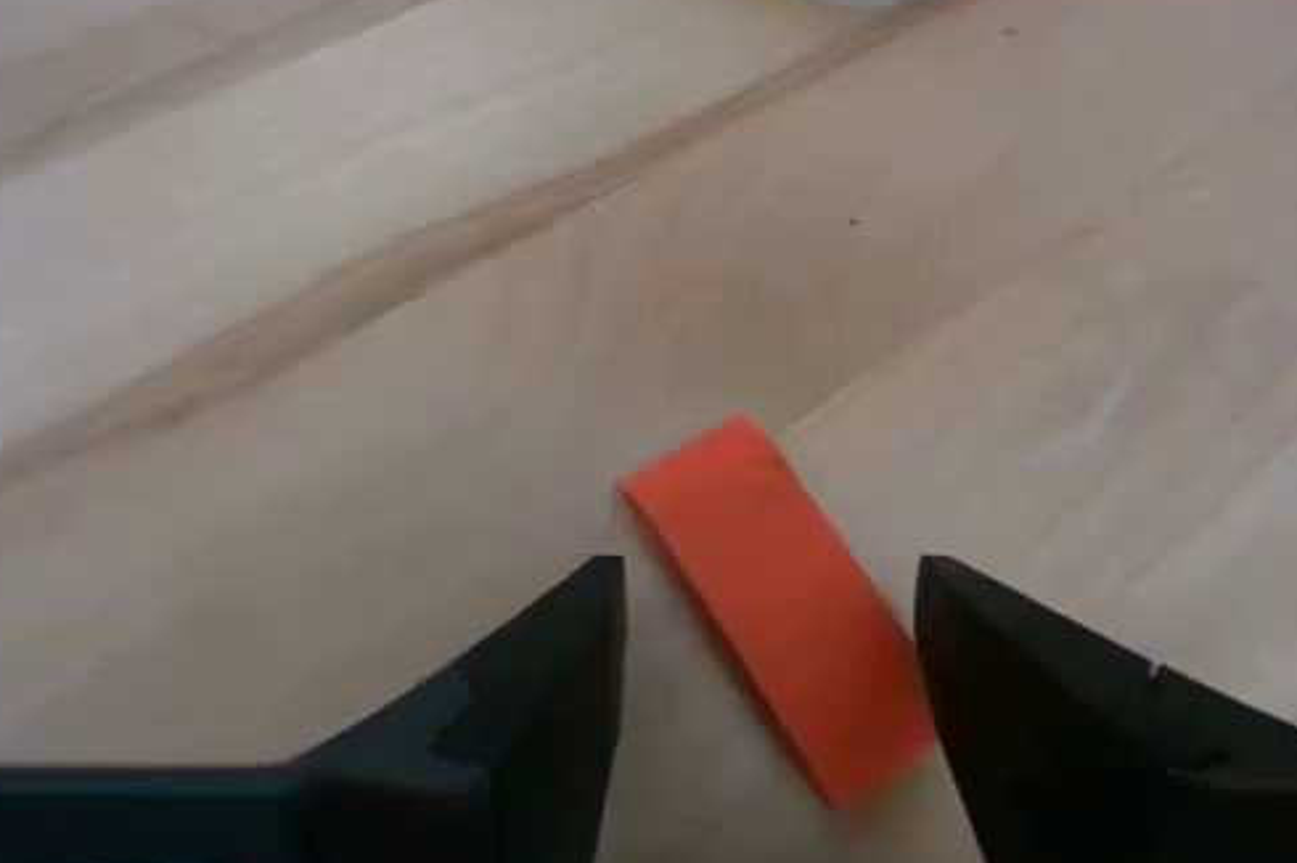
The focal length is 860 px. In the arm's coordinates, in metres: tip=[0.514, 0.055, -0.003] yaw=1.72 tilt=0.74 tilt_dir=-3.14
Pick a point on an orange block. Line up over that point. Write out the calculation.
Orange block: at (776, 581)
Where the gripper would land: (765, 591)
Gap right in the image ≈ 0.001 m
Gap up in the image ≈ 0.001 m
Image right, in the arm's axes = (cos(yaw), sin(yaw)) = (cos(1.72), sin(1.72)) = (-0.149, 0.989)
Image up, in the arm's axes = (-sin(yaw), cos(yaw)) = (-0.989, -0.149)
Move = gap right × image right + gap up × image up = 0.001 × (-0.149, 0.989) + 0.001 × (-0.989, -0.149) = (-0.001, 0.001) m
Target = tip + move = (0.514, 0.055) + (-0.001, 0.001) = (0.513, 0.056) m
Length of the move = √((-0.001)² + 0.001²) = 0.001 m
Already lined up (within 0.02 m)? 0.001 < 0.02, so yes
